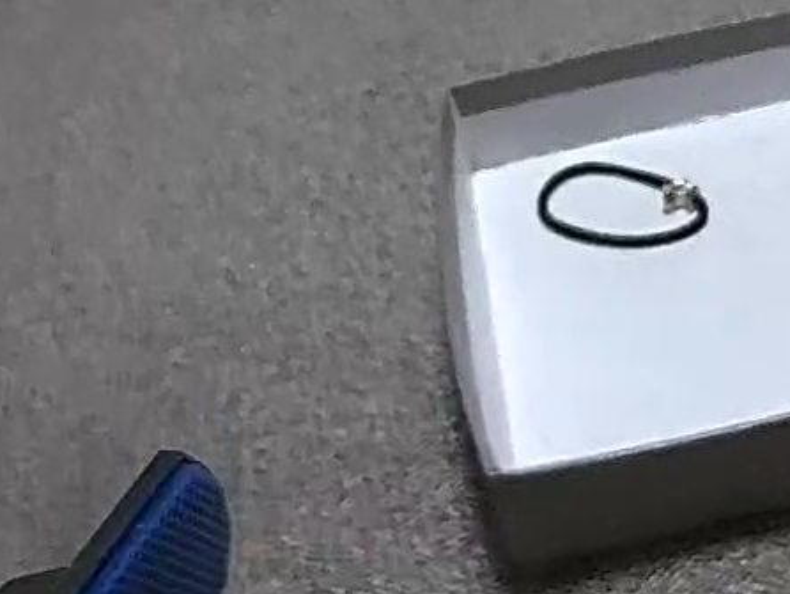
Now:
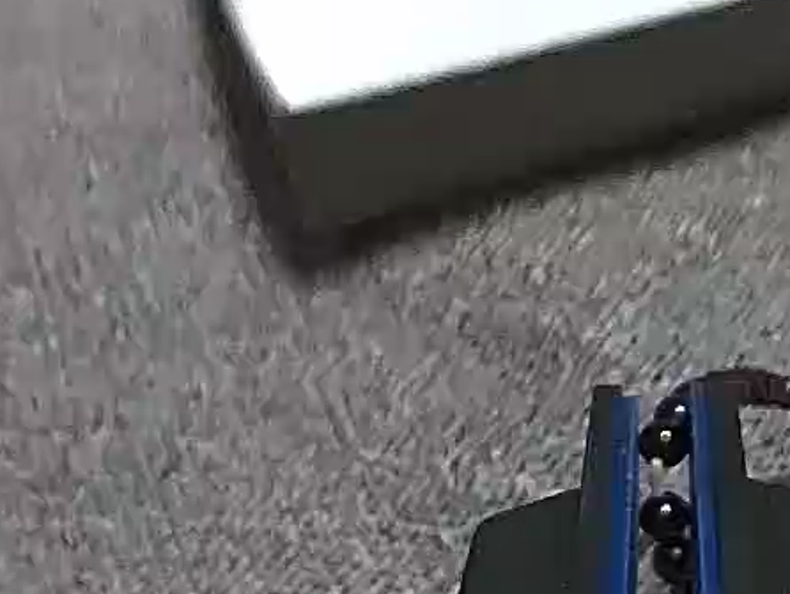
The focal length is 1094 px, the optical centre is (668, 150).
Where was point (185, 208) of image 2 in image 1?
[421, 525]
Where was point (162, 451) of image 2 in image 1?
out of view
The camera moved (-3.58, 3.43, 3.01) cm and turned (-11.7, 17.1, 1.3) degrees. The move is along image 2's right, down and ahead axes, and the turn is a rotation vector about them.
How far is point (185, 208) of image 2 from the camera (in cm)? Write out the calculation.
Same point in image 1: (421, 525)
Lens distortion: too large to triangulate
Estimated depth ≈ 22.3 cm
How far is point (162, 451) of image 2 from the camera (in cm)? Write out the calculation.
Same point in image 1: out of view, so can't triangulate
Estimated depth ≈ 17.8 cm
